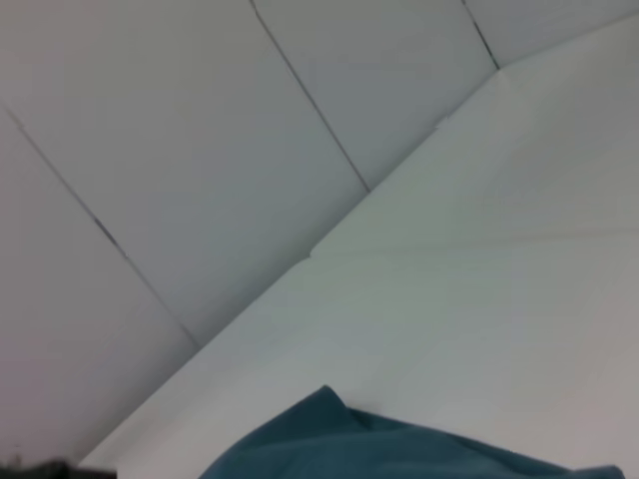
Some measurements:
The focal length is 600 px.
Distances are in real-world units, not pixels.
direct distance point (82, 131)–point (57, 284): 8.4 inches
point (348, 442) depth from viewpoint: 17.1 inches
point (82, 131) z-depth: 33.0 inches
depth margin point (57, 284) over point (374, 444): 15.9 inches
